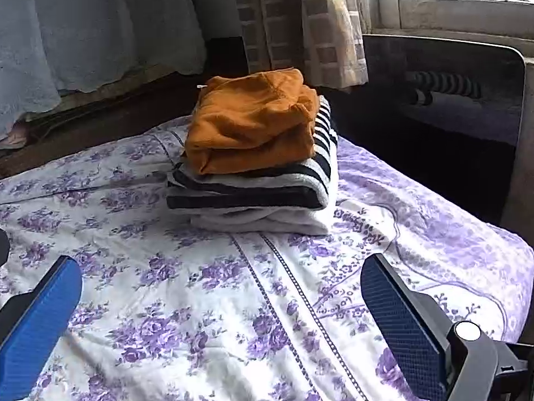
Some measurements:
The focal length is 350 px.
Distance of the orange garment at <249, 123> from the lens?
37.7 centimetres

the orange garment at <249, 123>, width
14.3 centimetres

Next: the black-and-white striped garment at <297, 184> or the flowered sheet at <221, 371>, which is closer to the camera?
the flowered sheet

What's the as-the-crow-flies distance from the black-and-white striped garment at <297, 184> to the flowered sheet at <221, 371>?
20.2 centimetres

